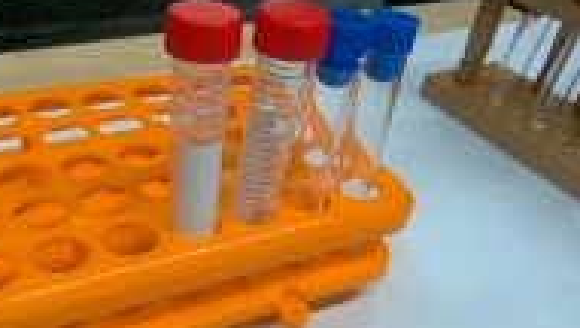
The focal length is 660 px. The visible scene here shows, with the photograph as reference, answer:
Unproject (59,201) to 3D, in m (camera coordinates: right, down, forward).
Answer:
(-0.079, 0.013, 0.216)

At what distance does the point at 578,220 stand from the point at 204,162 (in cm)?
22.9

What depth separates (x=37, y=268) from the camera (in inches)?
7.36

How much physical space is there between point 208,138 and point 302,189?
50 mm

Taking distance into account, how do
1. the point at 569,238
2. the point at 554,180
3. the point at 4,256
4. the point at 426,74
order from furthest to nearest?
1. the point at 426,74
2. the point at 554,180
3. the point at 569,238
4. the point at 4,256

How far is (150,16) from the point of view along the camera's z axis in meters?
2.100

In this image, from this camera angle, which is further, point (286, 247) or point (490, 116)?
point (490, 116)

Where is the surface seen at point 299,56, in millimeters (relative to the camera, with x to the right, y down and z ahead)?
(2, -29, 188)

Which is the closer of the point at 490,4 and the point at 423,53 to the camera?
the point at 490,4

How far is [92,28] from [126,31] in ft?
0.324

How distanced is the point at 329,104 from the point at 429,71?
282 millimetres

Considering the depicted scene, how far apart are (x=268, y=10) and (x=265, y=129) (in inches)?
1.38

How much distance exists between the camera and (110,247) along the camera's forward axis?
0.209 metres

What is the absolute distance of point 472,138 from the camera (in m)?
0.406

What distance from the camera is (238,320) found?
230 millimetres

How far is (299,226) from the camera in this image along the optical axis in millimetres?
227

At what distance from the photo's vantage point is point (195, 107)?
187 mm

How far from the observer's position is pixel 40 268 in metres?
0.190

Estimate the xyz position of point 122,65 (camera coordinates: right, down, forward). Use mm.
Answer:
(-118, -69, 459)

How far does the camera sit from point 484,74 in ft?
1.474

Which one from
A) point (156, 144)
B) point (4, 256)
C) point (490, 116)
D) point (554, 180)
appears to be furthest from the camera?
point (490, 116)

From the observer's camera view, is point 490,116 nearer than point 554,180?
No

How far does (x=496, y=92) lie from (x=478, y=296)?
0.167 meters
